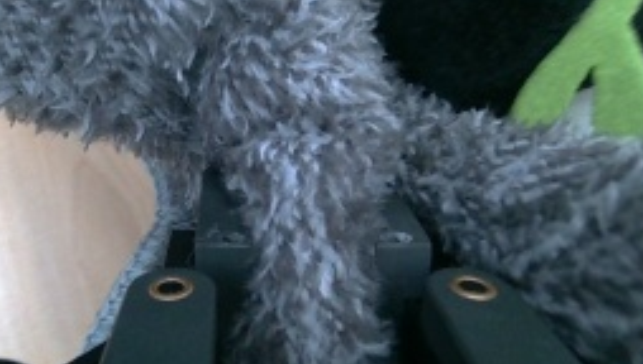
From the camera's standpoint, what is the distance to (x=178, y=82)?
0.092m

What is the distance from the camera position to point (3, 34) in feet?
0.290

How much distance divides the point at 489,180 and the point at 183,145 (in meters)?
0.054

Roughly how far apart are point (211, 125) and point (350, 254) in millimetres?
31

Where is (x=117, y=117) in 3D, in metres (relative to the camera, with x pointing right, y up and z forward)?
(-0.038, 0.012, 0.099)

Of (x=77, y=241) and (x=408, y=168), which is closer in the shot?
(x=408, y=168)

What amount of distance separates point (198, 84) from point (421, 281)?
0.048 metres

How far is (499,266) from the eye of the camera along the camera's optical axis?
0.087 metres

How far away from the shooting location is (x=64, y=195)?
17.8 centimetres

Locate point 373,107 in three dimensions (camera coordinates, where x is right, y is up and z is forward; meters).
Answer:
(0.008, 0.012, 0.088)

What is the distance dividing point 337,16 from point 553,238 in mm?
47

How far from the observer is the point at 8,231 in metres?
0.173

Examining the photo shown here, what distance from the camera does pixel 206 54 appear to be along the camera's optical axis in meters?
0.091

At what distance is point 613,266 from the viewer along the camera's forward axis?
8.2cm

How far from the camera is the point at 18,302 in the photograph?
0.167m

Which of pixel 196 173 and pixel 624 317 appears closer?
pixel 624 317

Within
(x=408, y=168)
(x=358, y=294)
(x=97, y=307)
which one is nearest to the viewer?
(x=358, y=294)

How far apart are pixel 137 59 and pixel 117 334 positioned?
0.050 m

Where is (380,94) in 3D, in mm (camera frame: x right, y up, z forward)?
(9, 14, 91)

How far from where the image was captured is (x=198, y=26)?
89mm

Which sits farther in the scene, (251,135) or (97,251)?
(97,251)

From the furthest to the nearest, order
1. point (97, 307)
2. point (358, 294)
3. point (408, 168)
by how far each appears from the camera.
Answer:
point (97, 307) → point (408, 168) → point (358, 294)
